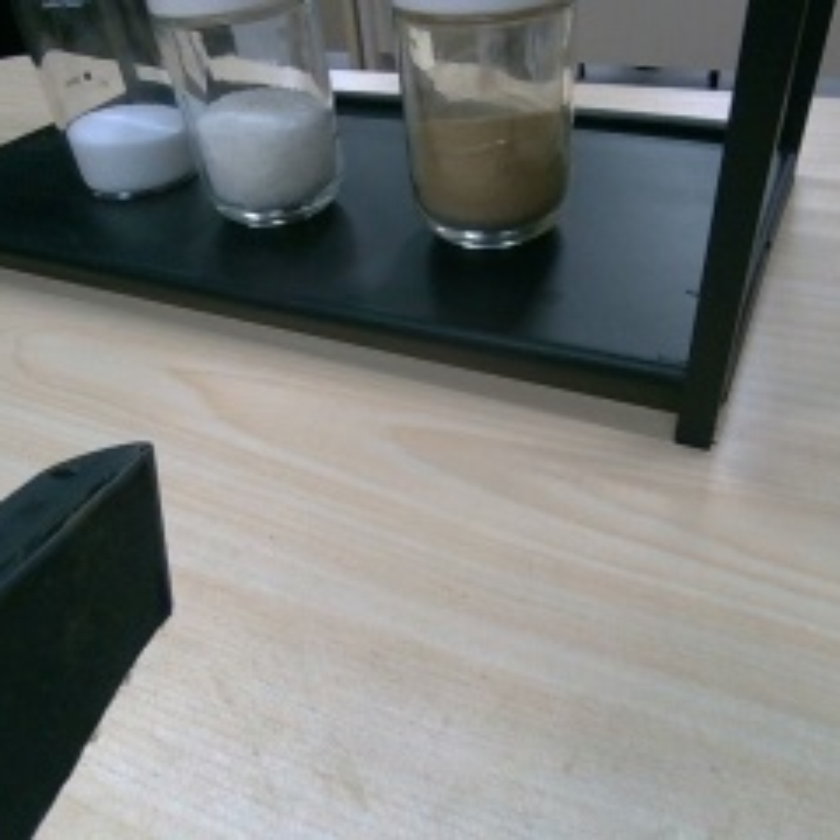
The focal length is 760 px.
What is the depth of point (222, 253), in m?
0.301
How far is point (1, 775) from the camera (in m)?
0.061
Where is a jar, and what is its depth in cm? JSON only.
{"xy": [239, 43], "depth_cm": 26.2}
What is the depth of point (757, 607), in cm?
17.0
